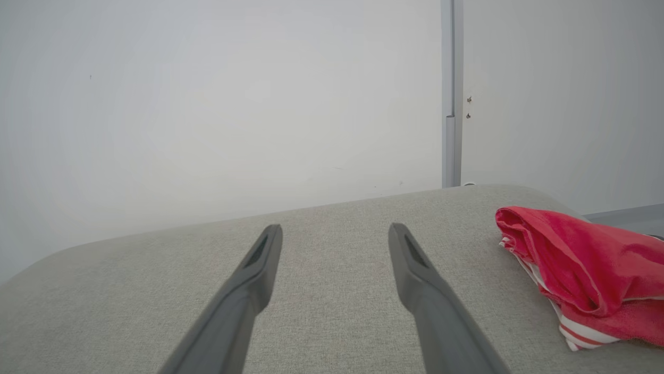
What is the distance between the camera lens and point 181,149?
647 millimetres

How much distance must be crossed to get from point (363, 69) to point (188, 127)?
1.416ft

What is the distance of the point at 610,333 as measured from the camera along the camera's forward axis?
0.625 ft

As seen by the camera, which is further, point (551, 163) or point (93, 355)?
point (551, 163)

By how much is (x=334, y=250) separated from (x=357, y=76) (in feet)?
1.318

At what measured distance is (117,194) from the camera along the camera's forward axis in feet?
2.290

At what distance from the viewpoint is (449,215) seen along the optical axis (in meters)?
0.399

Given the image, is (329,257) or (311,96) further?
(311,96)

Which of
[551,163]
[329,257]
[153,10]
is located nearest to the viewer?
[329,257]

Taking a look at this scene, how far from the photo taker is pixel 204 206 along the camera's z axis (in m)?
0.713

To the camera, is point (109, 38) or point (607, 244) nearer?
point (607, 244)

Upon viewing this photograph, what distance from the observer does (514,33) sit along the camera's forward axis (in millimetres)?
561

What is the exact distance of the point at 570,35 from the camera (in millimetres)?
562

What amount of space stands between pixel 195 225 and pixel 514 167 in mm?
783

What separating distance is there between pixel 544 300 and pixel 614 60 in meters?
0.693

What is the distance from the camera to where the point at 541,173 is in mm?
697

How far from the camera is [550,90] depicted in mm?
612

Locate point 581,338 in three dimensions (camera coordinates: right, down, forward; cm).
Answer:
(19.4, 11.8, 19.8)

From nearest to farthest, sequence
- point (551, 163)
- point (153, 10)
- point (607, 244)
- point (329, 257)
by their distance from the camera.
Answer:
1. point (607, 244)
2. point (329, 257)
3. point (153, 10)
4. point (551, 163)

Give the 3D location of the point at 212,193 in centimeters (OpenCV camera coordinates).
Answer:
(-31.7, 1.9, 69.8)

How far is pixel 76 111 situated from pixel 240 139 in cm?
39.7

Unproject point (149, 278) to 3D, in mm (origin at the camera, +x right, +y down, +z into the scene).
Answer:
(-266, 134, 376)

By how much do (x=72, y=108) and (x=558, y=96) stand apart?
1.162 meters
